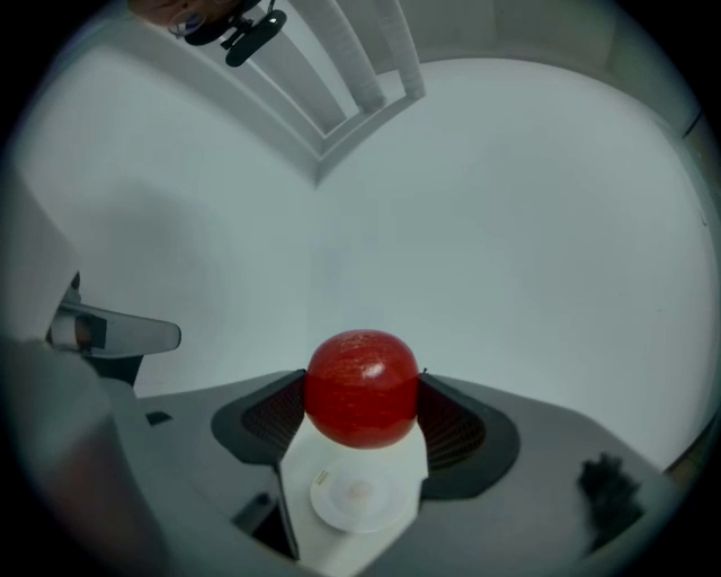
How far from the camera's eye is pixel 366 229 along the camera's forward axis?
0.52 m

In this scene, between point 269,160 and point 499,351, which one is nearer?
point 499,351

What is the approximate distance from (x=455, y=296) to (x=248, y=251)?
54.1cm

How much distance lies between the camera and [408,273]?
43.6 centimetres

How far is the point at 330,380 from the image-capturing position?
8.3 centimetres

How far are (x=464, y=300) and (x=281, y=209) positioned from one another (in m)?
0.60

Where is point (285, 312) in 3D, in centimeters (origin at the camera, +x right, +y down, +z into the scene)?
(-24.1, 8.2, 51.0)

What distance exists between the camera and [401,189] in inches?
19.04

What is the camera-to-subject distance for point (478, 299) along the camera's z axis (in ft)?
1.15

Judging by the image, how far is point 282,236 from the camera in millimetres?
511

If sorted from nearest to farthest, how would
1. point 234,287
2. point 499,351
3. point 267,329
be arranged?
1. point 499,351
2. point 234,287
3. point 267,329

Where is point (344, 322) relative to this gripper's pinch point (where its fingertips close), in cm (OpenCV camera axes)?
(-4.5, 5.5, 39.7)

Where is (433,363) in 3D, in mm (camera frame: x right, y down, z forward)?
(175, 187, 378)

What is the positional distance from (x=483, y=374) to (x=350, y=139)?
989mm

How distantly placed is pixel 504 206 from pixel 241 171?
71.8 cm

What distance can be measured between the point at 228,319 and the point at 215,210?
10.45 inches

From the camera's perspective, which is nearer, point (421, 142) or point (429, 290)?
point (429, 290)

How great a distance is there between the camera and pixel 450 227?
0.40 metres

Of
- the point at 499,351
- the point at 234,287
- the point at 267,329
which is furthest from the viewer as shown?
the point at 267,329

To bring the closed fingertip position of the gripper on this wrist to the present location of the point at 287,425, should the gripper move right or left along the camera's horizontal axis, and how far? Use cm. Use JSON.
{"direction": "left", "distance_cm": 3.2}

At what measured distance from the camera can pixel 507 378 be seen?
0.29 metres

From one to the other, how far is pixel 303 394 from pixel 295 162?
76.0 centimetres

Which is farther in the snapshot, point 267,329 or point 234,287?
point 267,329

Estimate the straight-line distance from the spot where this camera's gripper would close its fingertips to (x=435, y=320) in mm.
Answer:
340

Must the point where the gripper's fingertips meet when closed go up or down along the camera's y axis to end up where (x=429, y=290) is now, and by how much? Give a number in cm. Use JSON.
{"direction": "up", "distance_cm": 4.5}

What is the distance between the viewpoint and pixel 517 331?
29.8 centimetres

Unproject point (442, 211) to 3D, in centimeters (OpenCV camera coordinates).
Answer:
(22.1, -20.7, 41.8)
